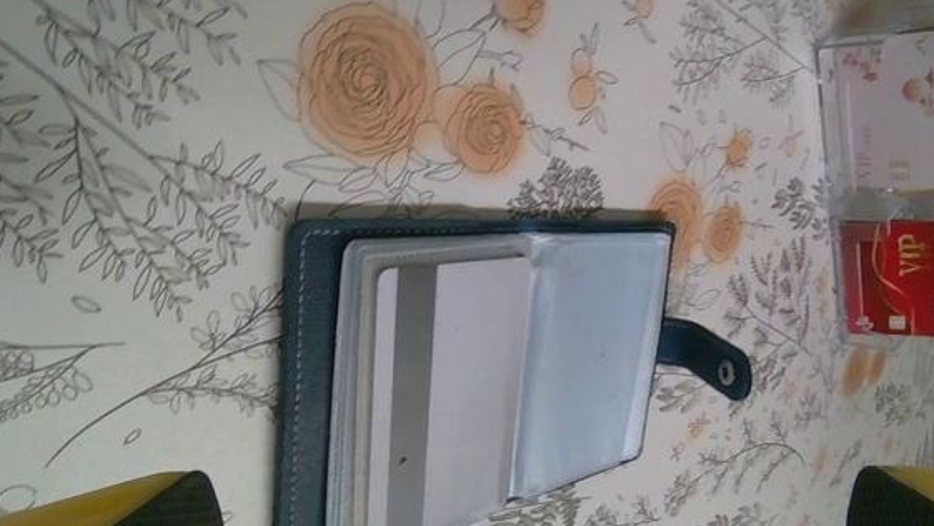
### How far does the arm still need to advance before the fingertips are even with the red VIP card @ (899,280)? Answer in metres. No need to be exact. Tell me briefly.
0.27 metres in the pointing direction.

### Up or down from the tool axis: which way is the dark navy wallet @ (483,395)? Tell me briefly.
It's down.

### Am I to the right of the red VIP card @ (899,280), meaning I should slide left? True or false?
False.

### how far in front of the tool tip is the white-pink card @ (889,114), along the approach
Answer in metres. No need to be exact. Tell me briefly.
Still 0.26 metres.

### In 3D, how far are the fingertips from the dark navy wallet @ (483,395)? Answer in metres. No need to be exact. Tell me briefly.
The gap is 0.11 metres.

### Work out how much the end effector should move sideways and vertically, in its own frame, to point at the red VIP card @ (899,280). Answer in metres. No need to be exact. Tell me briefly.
The gripper should go 0.22 metres right and 0.10 metres down.

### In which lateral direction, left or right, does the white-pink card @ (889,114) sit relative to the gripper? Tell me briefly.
My answer: right.

